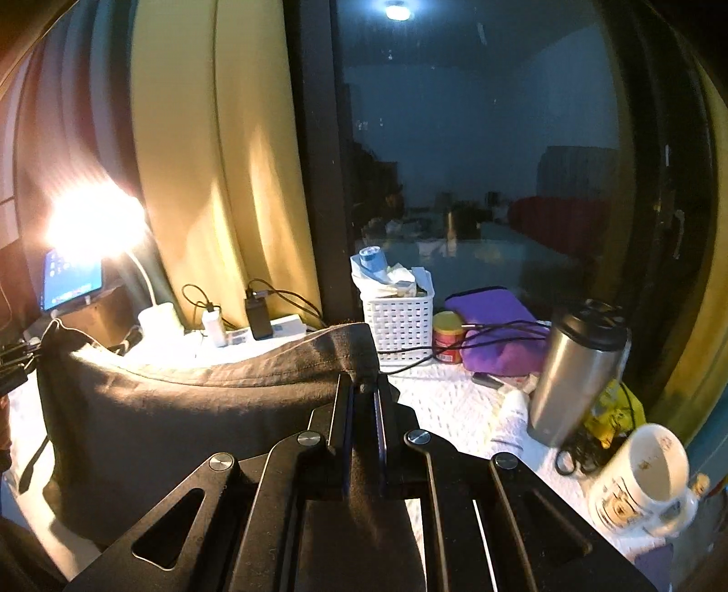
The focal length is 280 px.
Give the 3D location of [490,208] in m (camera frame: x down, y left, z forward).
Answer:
(-0.184, -0.231, 0.442)

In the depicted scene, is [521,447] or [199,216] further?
[199,216]

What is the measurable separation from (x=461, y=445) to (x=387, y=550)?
0.238 meters

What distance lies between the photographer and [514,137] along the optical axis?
1.232 feet

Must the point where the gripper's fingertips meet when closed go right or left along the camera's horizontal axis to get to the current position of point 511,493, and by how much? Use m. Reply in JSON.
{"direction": "right", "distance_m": 0.033}

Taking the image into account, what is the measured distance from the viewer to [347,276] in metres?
0.499

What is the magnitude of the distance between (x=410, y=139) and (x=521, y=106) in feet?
0.765

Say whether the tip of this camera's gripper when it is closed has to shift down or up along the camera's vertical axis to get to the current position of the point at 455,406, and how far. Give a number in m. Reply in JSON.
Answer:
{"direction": "down", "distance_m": 0.086}

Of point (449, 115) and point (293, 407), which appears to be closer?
point (293, 407)

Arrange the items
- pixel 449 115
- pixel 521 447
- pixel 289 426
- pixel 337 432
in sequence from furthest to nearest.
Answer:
pixel 449 115, pixel 521 447, pixel 289 426, pixel 337 432

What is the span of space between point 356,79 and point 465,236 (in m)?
0.335

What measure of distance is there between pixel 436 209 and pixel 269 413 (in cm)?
43.8

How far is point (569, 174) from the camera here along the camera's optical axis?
39.8 centimetres

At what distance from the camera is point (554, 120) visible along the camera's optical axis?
34.7cm

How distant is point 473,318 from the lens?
1.222 feet

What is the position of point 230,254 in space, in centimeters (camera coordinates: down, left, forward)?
(-9.5, 22.0, 42.8)

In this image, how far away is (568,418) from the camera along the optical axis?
0.219 metres

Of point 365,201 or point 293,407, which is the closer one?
point 293,407

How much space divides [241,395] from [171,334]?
53.4 centimetres

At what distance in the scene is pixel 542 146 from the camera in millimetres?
377

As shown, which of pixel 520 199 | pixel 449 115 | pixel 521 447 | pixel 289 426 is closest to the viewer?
pixel 289 426

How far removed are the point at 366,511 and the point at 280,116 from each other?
0.411m

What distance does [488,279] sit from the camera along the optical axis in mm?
506

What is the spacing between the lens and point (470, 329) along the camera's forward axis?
1.171 feet

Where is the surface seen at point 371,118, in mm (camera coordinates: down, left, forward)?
(-310, -16, 375)

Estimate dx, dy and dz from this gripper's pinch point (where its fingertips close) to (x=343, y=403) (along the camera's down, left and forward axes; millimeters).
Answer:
(-6, 7, -41)

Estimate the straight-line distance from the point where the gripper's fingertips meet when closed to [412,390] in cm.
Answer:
25.7
